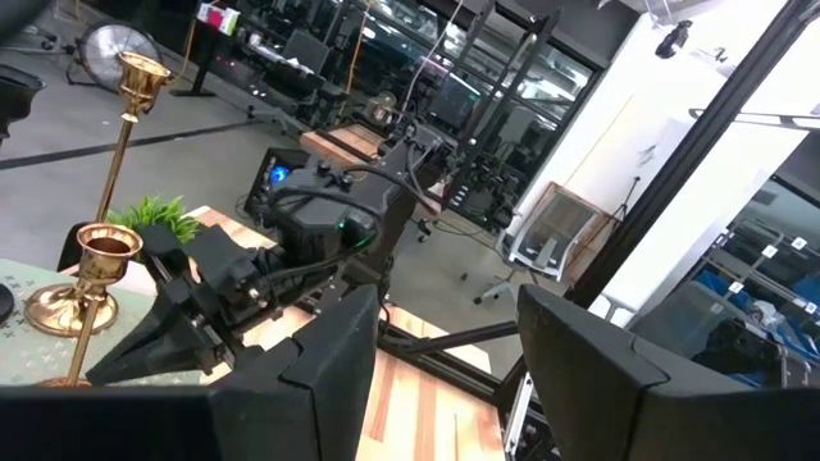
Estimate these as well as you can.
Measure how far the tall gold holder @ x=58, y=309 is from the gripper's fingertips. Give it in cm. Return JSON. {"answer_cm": 41.2}
